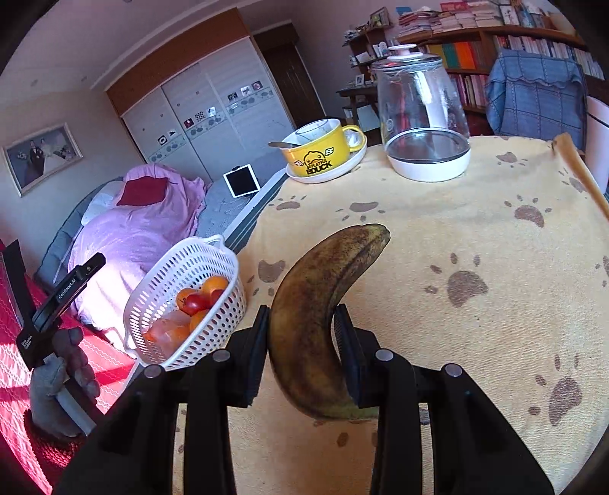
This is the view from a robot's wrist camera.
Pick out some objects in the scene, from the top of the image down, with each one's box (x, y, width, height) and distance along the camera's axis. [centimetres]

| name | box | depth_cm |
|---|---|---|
| glass kettle | [372, 45, 99, 137] | 26.5 |
| yellow cup | [281, 119, 84, 58] | 39.3 |
| white saucer | [285, 137, 82, 47] | 39.4 |
| tablet | [223, 164, 37, 34] | 129.7 |
| red pillow | [116, 176, 53, 30] | 159.8 |
| white plastic basket | [123, 235, 123, 135] | 32.2 |
| orange fruit | [199, 276, 30, 23] | 28.1 |
| orange fruit | [175, 288, 22, 22] | 27.6 |
| red fruit | [181, 292, 30, 24] | 25.6 |
| orange fruit | [189, 310, 20, 22] | 22.4 |
| orange fruit | [163, 326, 28, 28] | 21.9 |

